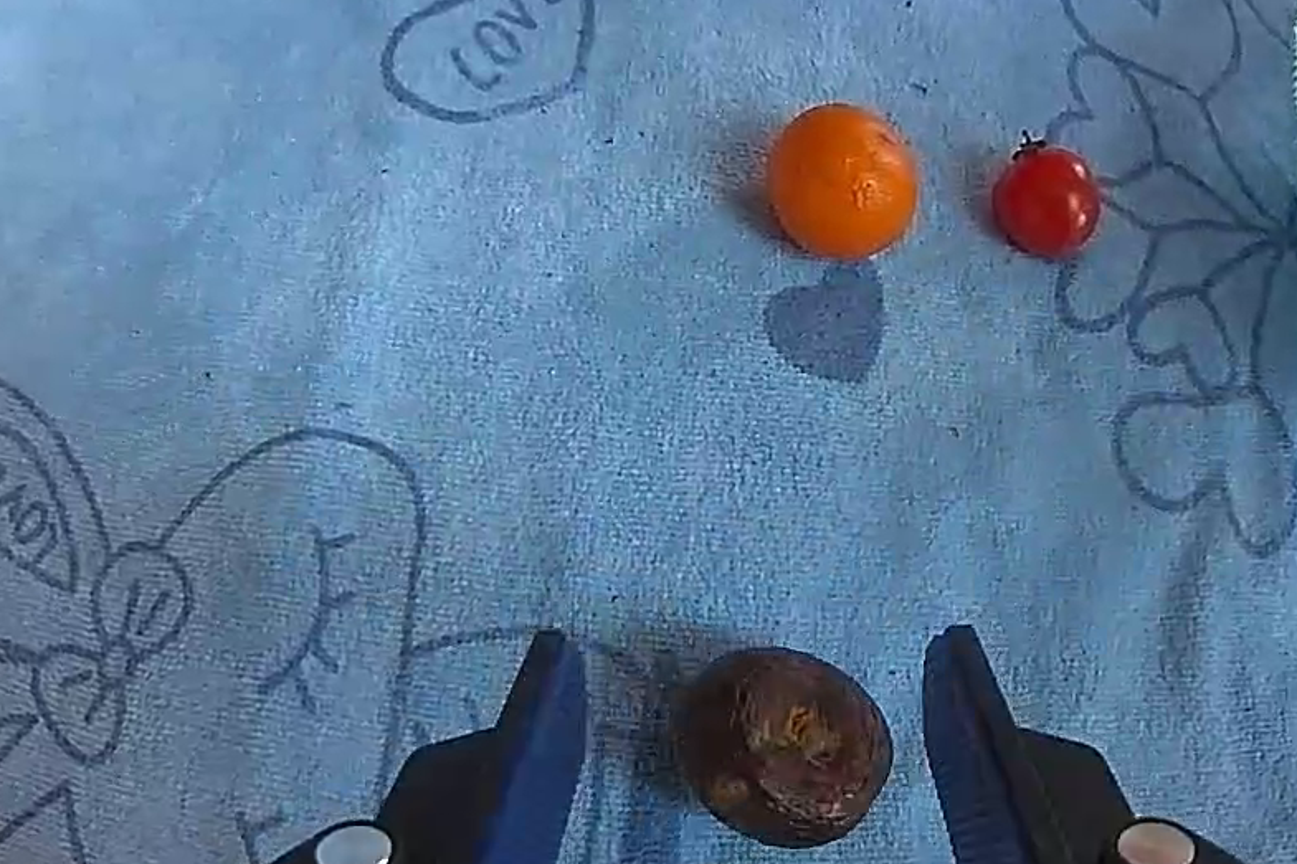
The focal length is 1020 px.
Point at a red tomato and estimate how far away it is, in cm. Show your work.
Position in the image: (1043, 197)
Endpoints: (998, 177), (1096, 226)
Size in the image = √((1096 - 998)² + (226 - 177)²) = 110 px
Actual size ≈ 3.0 cm
Distance from the camera = focal length × actual size / size in the image = 1020 × 3.0 / 110 = 27.8 cm
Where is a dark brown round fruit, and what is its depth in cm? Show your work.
Position in the image: (785, 749)
Endpoints: (714, 812), (850, 677)
Size in the image = √((850 - 714)² + (812 - 677)²) = 192 px
Actual size ≈ 3.7 cm
Distance from the camera = focal length × actual size / size in the image = 1020 × 3.7 / 192 = 19.7 cm
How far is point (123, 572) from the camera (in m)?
0.198
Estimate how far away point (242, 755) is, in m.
0.186
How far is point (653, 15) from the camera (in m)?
0.282
